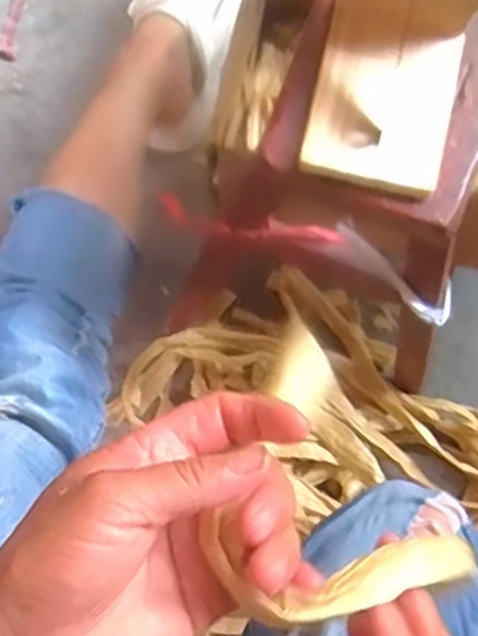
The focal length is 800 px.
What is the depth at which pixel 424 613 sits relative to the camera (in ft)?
1.035

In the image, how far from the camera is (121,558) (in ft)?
0.867

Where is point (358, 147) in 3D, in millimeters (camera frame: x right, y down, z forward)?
(65, -93, 439)

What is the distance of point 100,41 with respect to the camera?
3.260 feet

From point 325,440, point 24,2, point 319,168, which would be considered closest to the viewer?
point 319,168

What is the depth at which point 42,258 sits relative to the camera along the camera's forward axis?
65.2 cm

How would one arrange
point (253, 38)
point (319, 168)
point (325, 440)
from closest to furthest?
point (319, 168) → point (253, 38) → point (325, 440)

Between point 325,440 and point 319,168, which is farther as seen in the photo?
point 325,440

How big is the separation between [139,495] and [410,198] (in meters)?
0.248

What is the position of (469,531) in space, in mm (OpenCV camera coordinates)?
(158, 147, 541)

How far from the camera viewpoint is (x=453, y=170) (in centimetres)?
45.0

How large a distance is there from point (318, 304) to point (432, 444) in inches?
7.25

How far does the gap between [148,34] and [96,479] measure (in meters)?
0.645

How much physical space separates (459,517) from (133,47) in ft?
1.820

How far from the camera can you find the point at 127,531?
26.5 cm

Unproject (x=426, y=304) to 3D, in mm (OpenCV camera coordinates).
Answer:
(152, -11, 650)

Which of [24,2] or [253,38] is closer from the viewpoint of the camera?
[253,38]

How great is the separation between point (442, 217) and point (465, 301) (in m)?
0.468

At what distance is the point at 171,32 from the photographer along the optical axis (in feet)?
2.690

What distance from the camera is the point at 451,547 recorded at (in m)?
0.329

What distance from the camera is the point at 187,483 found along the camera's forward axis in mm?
272
